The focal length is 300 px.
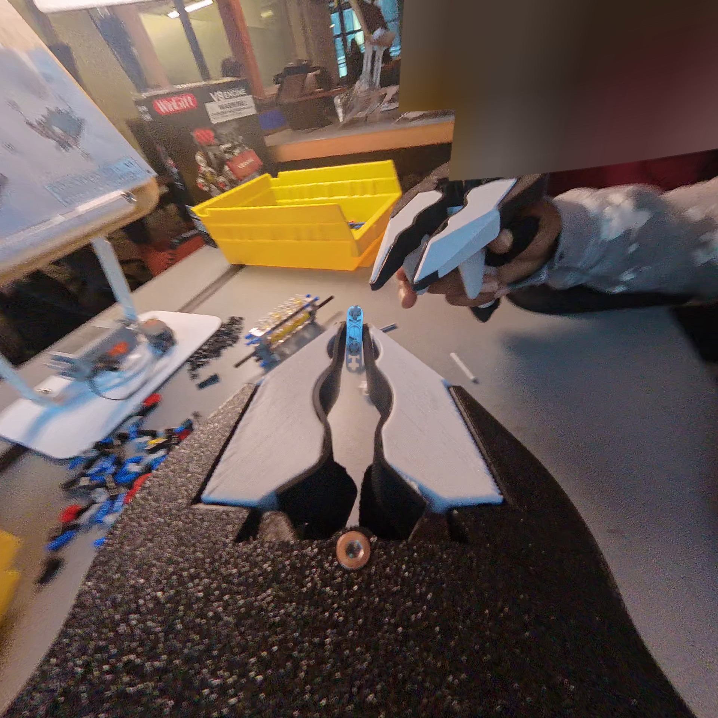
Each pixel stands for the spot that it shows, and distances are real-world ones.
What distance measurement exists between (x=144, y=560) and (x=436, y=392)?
7.8cm

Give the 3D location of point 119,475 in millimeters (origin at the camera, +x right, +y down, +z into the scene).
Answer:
(-204, 99, 257)

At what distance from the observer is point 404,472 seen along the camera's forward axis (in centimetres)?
7.0

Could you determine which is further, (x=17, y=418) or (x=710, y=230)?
(x=17, y=418)

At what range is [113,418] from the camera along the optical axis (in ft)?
1.01

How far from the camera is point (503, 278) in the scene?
0.25 metres

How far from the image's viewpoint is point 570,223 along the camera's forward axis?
0.774 ft

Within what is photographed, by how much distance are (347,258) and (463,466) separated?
0.42 metres

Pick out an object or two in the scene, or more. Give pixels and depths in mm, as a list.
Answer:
- small grey beam (354, 338): 135 mm

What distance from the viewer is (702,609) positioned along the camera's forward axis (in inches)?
5.78

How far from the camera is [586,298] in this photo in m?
0.31

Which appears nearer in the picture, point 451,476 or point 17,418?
point 451,476

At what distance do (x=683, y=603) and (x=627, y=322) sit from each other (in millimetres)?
240

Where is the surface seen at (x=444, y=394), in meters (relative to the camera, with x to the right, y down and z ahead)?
(0.026, 0.011, 0.093)

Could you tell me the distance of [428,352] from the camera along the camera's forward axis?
0.31 metres

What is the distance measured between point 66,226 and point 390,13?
1966 millimetres

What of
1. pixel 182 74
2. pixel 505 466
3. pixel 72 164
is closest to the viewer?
pixel 505 466

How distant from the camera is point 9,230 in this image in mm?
243
